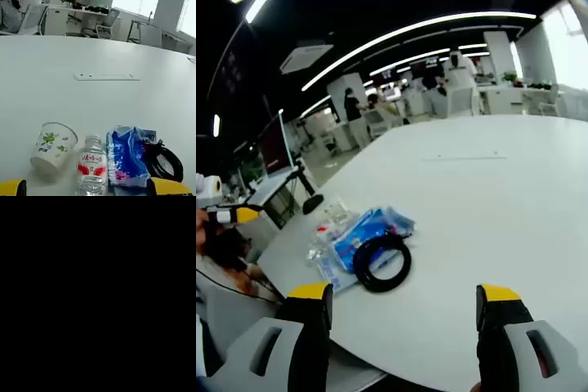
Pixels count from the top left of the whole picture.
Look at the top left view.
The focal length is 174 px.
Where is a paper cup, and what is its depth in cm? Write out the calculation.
Position in the image: (54, 147)
Edges: (36, 142), (69, 155)
Size in the image = sqrt((69 - 36)**2 + (155 - 142)**2) = 35 px
Actual size ~ 6.1 cm
Distance = focal length * actual size / size in the image = 174 * 6.1 / 35 = 30.3 cm
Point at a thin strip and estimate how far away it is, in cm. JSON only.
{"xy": [106, 77], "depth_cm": 67.7}
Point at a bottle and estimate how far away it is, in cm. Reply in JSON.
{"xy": [91, 184], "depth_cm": 24.1}
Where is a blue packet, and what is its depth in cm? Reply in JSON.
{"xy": [130, 156], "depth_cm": 31.9}
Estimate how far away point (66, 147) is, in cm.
29.5
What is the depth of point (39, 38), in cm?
97.0
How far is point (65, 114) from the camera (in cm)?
44.3
